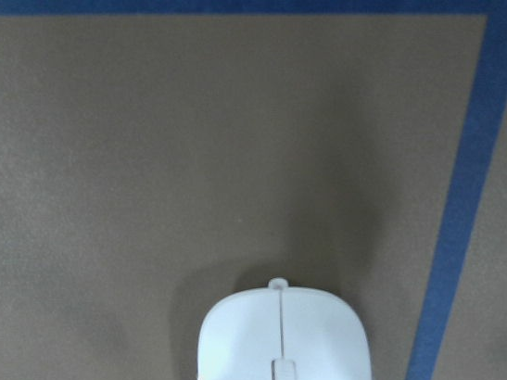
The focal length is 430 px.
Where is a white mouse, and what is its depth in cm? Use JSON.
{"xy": [285, 366], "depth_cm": 13.5}
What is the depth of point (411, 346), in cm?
15.8
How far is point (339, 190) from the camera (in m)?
0.128
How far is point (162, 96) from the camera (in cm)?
11.5
